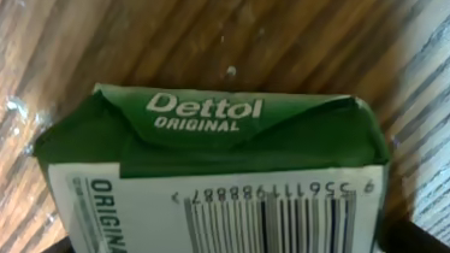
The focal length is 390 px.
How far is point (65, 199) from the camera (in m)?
0.061
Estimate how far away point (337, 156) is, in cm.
5.8
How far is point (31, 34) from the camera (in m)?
0.077
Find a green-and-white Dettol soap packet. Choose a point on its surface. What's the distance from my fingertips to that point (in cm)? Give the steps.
Where the fingertips would meet: pixel (243, 245), depth ≈ 9.5 cm
Green-and-white Dettol soap packet: pixel (217, 186), depth ≈ 5.8 cm
Forward = object depth - fingertip depth = 5.8 - 9.5 = -3.7 cm
Right of the fingertips ≈ -0.4 cm
Down from the fingertips ≈ -2.2 cm
Distance = √(forward² + right² + down²) = √((-3.7)² + (-0.4)² + (-2.2)²) = 4.3 cm
